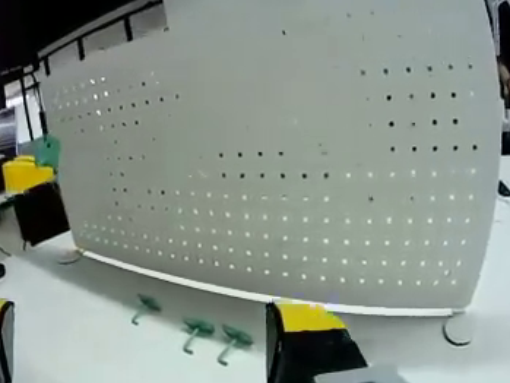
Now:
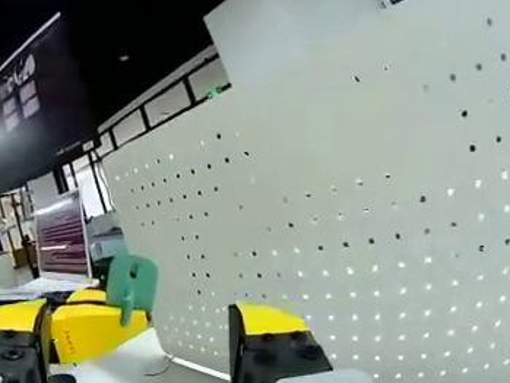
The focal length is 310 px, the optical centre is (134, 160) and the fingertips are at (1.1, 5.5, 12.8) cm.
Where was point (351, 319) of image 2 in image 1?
[247, 235]
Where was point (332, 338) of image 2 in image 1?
[230, 250]
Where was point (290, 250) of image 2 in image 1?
[204, 175]
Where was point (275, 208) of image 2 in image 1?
[195, 139]
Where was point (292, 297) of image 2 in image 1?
[201, 212]
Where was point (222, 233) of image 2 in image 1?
[144, 155]
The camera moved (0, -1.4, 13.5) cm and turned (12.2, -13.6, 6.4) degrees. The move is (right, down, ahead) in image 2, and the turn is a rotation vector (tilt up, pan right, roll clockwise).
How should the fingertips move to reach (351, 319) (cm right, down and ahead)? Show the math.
Match in image 1: (247, 235)
Lens distortion: too large to triangulate
Depth ≈ 20.8 cm
Right of the camera ≈ 20.3 cm
Down from the camera ≈ 14.9 cm
From the fingertips = (right, down, depth) - fingertips = (20.3, 14.9, 20.8) - (1.1, 5.5, 12.8) = (19.2, 9.4, 8.0) cm
Between the fingers? no
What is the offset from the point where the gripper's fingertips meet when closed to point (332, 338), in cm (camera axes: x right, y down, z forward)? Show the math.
Match in image 1: (230, 250)
Lens distortion: too large to triangulate
Depth ≈ 22.4 cm
Right of the camera ≈ 19.8 cm
Down from the camera ≈ 17.8 cm
From the fingertips = (right, down, depth) - fingertips = (19.8, 17.8, 22.4) - (1.1, 5.5, 12.8) = (18.7, 12.3, 9.6) cm
Between the fingers? no
